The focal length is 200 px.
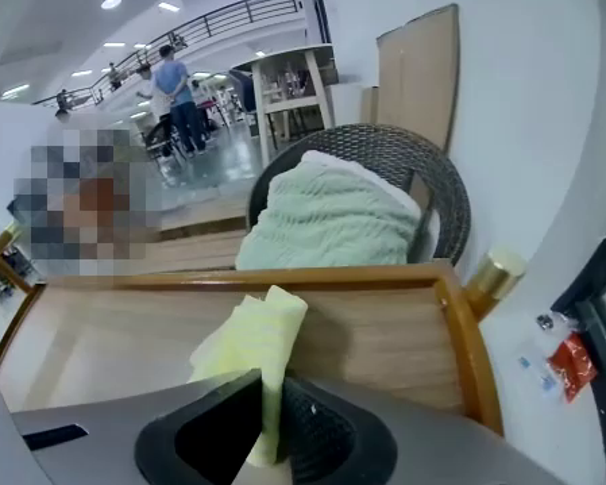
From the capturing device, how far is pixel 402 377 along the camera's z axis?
87mm

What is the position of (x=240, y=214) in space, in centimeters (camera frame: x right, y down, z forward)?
(-37.7, -18.1, 122.3)

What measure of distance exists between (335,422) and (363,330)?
0.058 meters

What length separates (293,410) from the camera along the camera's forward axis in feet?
0.252

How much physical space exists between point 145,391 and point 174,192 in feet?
6.628

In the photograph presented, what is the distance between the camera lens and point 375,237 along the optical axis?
363 millimetres

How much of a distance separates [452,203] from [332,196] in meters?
0.252

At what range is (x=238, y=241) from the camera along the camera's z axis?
1.175 m

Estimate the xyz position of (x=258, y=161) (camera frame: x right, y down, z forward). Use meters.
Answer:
(-0.378, -0.728, 1.759)

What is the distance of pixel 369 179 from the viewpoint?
1.687ft

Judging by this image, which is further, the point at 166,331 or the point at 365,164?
the point at 365,164

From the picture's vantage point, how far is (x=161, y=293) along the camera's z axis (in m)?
0.146

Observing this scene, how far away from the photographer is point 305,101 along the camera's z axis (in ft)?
3.871

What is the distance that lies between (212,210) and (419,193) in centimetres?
125.7

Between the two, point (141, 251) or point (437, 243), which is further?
point (141, 251)

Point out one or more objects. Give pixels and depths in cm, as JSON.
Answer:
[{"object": "wicker chair", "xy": [381, 147], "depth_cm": 53.6}, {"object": "yellow cloth", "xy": [257, 335], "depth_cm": 10.6}, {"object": "folded green towel", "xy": [329, 231], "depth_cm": 39.5}]

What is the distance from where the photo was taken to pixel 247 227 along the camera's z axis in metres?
0.574

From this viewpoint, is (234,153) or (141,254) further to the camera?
(234,153)
